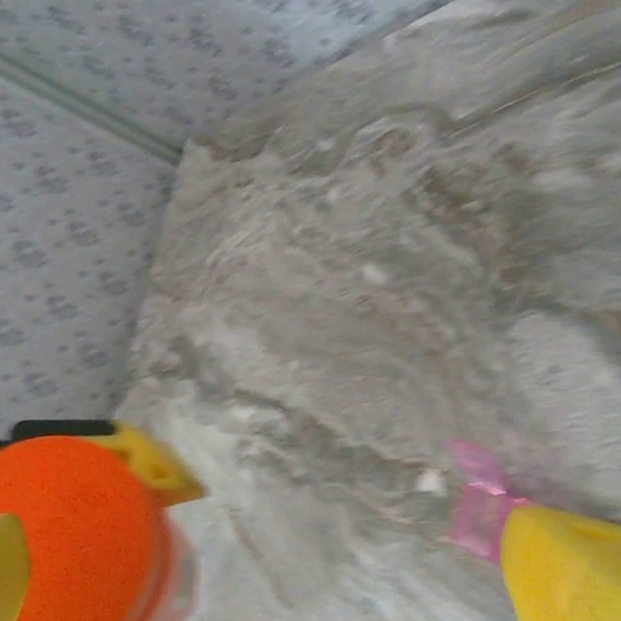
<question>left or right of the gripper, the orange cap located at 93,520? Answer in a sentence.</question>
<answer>Measured against the claw, the orange cap located at 93,520 lies left.</answer>
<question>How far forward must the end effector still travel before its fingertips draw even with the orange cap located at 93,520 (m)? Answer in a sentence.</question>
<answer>The orange cap located at 93,520 lies ahead of the gripper tips, along the gripper axis, by 0.02 metres.</answer>
